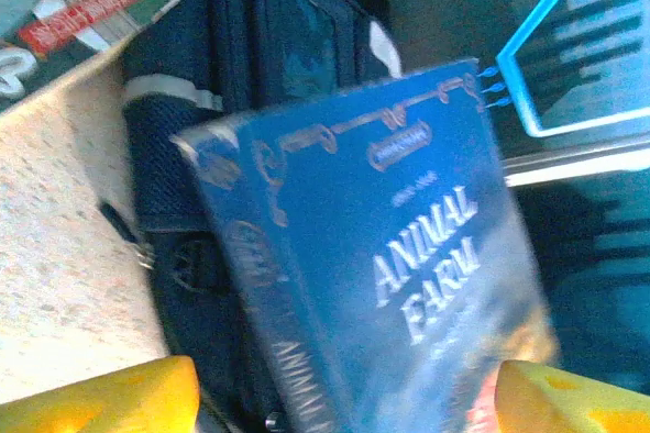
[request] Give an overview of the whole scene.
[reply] A blue book titled Animal Farm is tilted in front of a dark bag with mesh and zips. A pale speckled surface is on the left, and a dark area with bright blue lines is at the upper right. Two yellow gripper fingers reach in from the bottom corners.
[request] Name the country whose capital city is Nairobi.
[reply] Kenya
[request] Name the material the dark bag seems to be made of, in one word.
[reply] Fabric
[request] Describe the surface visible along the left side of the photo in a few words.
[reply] A pale, speckled surface
[request] what depth is the point at (76, 7) at
Give it in metres.
[reply] 0.206 m
[request] How far does the point at (76, 7) sit to either side of the jaws? Give it in metres.
[reply] left 0.133 m
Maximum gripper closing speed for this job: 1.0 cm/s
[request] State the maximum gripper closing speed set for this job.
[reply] The maximum gripper closing speed is 1.0 cm/s.
